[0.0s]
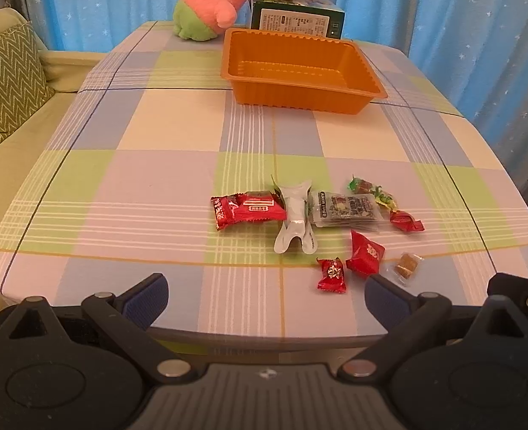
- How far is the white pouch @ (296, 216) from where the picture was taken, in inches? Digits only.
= 13.4
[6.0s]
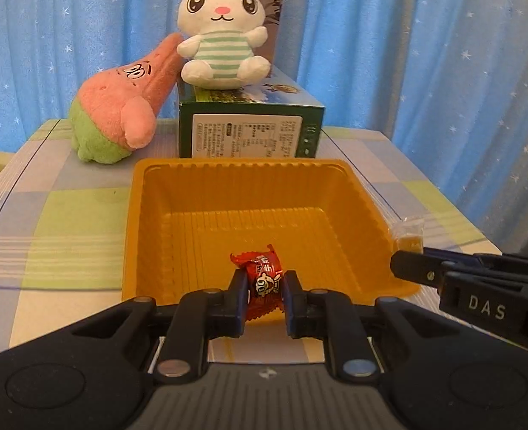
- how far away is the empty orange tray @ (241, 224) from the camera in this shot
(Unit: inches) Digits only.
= 15.7
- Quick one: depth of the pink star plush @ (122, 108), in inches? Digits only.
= 16.4
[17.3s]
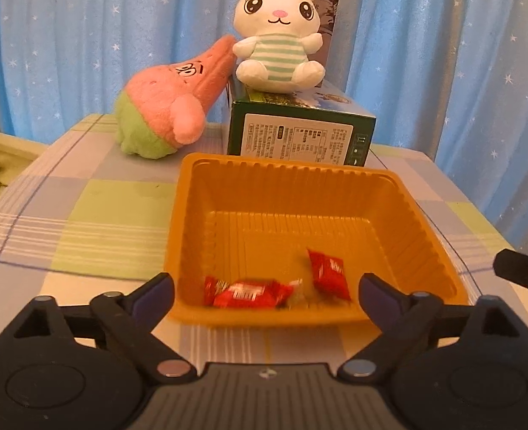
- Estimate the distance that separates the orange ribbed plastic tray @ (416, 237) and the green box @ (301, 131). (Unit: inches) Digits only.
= 8.0
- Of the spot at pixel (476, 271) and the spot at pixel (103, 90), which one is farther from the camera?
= spot at pixel (103, 90)
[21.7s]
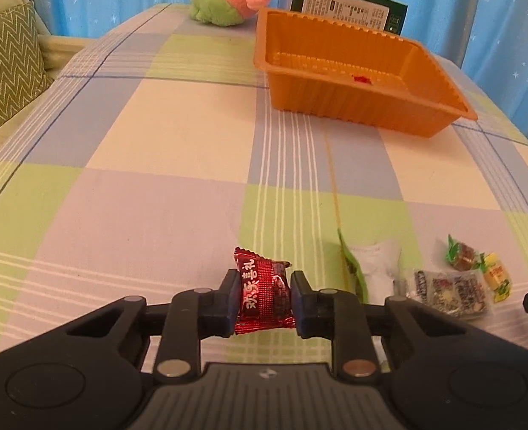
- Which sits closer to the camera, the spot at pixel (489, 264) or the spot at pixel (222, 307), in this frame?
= spot at pixel (222, 307)
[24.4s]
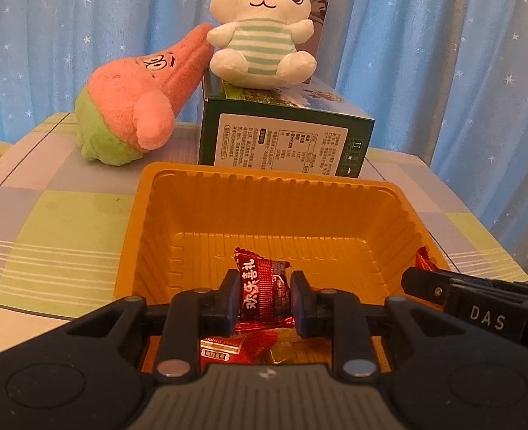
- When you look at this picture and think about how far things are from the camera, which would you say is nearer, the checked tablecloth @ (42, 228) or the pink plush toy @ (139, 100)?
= checked tablecloth
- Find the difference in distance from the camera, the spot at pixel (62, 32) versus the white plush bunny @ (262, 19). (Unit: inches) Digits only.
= 12.1
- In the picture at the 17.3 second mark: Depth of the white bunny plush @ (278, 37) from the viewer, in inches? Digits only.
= 14.9
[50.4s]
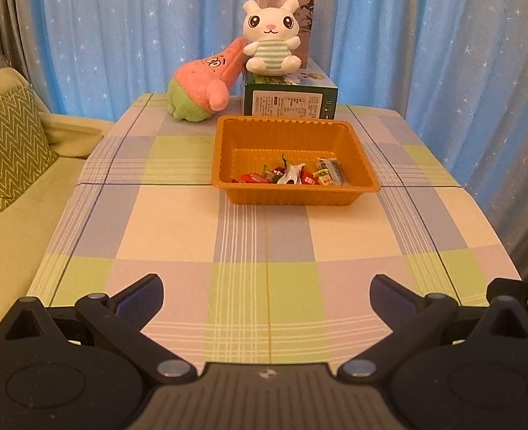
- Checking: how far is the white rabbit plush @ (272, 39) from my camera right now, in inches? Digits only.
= 23.9
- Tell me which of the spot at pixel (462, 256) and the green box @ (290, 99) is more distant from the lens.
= green box @ (290, 99)
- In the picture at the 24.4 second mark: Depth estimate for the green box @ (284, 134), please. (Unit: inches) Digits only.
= 13.9
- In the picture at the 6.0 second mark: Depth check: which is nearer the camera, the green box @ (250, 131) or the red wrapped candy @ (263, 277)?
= red wrapped candy
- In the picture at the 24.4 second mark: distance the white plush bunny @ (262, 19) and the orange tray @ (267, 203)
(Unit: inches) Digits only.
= 8.1
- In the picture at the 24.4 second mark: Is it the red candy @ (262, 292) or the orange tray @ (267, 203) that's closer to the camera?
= red candy
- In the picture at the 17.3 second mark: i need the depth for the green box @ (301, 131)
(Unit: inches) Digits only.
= 16.5
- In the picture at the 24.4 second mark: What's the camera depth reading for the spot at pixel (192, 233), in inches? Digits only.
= 12.7
